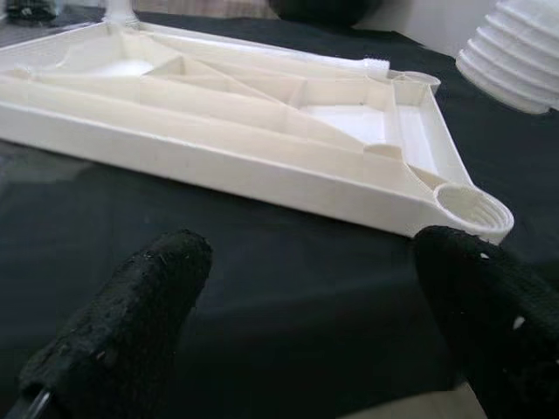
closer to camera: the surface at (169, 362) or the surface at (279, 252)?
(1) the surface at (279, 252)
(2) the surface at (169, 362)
2
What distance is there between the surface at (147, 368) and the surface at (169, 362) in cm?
0.9 cm
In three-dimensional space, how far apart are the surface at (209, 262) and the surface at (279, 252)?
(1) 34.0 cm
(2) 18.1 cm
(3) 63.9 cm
2
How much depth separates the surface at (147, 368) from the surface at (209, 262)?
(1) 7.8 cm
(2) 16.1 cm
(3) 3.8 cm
3
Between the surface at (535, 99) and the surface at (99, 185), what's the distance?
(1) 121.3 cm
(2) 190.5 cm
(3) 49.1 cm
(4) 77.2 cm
4
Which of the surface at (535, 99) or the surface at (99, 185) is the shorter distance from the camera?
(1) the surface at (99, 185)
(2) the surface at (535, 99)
1
